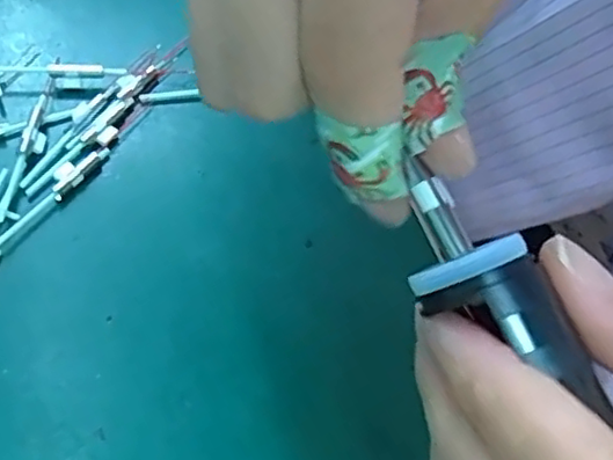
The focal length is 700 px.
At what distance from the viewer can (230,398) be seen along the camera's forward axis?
229 millimetres

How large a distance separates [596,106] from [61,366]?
0.188 metres

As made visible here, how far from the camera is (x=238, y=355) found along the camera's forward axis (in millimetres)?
237

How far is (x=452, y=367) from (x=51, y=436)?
13.7 centimetres

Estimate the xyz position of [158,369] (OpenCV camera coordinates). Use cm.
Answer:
(-4.9, 4.5, 23.1)

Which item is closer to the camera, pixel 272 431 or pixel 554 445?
pixel 554 445

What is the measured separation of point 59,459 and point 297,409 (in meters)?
0.074

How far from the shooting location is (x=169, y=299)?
0.247 metres

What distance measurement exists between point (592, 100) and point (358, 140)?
126mm

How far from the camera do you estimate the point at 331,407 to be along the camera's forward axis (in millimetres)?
228

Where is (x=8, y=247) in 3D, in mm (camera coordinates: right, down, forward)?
(-107, 7, 240)

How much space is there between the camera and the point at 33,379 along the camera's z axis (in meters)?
0.222

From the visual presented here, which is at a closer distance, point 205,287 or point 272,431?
point 272,431

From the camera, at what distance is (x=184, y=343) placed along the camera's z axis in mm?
237

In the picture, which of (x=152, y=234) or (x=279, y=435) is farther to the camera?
(x=152, y=234)

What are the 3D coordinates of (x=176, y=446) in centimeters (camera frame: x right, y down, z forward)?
(-4.1, 6.6, 22.0)

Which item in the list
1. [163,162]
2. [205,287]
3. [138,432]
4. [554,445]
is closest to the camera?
[554,445]

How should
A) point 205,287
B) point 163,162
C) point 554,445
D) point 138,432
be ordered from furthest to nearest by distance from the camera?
point 163,162 → point 205,287 → point 138,432 → point 554,445

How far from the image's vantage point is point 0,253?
23.8 cm

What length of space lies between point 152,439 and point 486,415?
0.125 meters

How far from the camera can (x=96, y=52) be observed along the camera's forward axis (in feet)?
0.972

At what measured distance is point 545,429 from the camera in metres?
0.119
